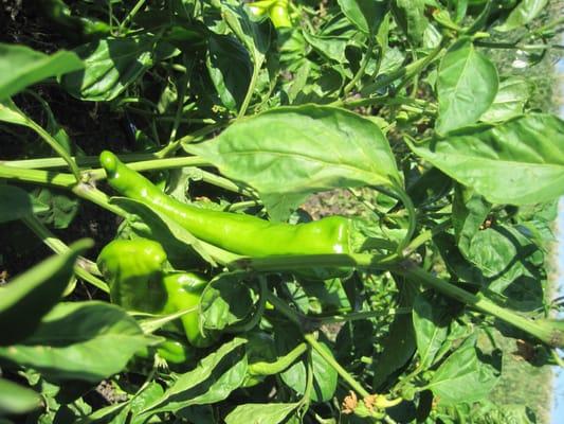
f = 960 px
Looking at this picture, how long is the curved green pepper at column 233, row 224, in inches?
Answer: It comes to about 6.0 in.
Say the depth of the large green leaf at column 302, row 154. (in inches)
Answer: That's 17.6 in.
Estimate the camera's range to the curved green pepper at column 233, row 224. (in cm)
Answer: Somewhere near 59.1 cm.
